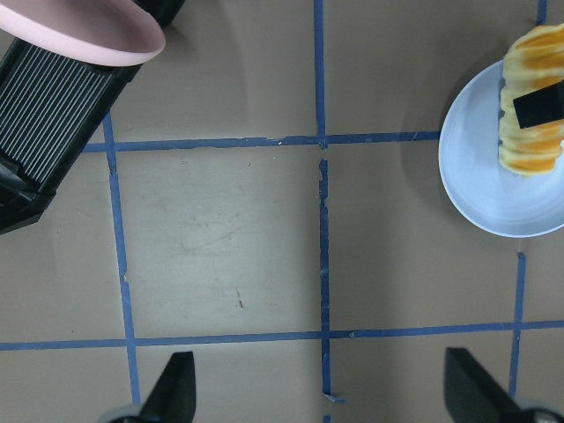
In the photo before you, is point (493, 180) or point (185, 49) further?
point (493, 180)

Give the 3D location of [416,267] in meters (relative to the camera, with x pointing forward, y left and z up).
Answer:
(0.496, -0.160, -0.066)

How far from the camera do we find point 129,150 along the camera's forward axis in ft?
1.520

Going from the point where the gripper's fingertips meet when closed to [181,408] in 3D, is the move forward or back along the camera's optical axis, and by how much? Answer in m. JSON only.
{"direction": "back", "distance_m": 0.031}

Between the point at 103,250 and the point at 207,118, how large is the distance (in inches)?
7.85

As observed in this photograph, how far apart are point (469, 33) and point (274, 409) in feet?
1.659

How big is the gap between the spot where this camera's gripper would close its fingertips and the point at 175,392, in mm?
59

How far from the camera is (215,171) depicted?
47.0cm

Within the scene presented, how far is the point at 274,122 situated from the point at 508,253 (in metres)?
0.321

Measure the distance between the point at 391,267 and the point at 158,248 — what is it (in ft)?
0.922

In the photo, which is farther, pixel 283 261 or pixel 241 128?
pixel 283 261

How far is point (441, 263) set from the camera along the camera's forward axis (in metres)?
0.495

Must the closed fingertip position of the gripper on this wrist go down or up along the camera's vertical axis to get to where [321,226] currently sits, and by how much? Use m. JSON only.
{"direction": "up", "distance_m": 0.041}

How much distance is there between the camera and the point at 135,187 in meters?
0.471

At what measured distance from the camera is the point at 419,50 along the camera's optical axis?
1.475ft

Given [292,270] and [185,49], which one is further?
[292,270]

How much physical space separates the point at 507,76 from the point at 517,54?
2.5cm

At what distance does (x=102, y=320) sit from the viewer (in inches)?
19.70

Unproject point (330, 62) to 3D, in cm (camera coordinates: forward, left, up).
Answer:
(45.0, -5.1, 16.6)

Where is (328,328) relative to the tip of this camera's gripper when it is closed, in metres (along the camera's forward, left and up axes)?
(0.348, -0.042, -0.086)

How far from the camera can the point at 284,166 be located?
1.544 ft

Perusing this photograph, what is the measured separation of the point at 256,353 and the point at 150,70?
357 millimetres

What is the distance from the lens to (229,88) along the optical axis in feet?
1.488

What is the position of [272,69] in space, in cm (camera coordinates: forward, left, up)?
(45.1, 1.3, 15.9)

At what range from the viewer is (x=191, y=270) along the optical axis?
491 mm
